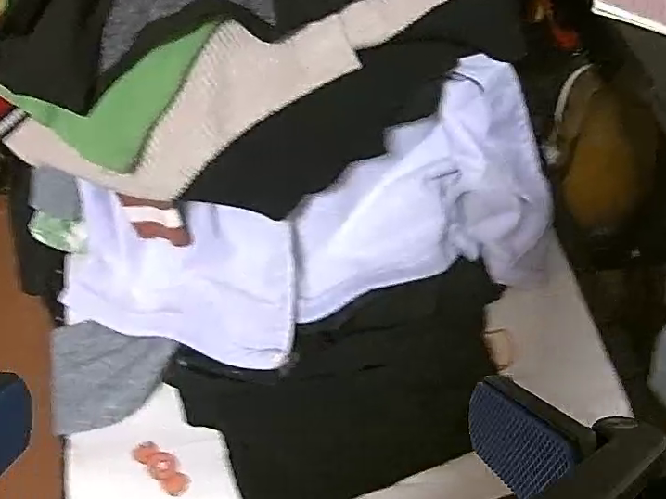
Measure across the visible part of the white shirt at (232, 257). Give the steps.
Real size ≈ 47.7 cm
Edge pixels: (67, 311), (539, 158)
Apparent size = √((539 - 67)² + (311 - 158)²) = 496 px
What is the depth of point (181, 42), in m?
0.510
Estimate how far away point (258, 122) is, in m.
0.519
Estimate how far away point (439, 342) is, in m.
0.562
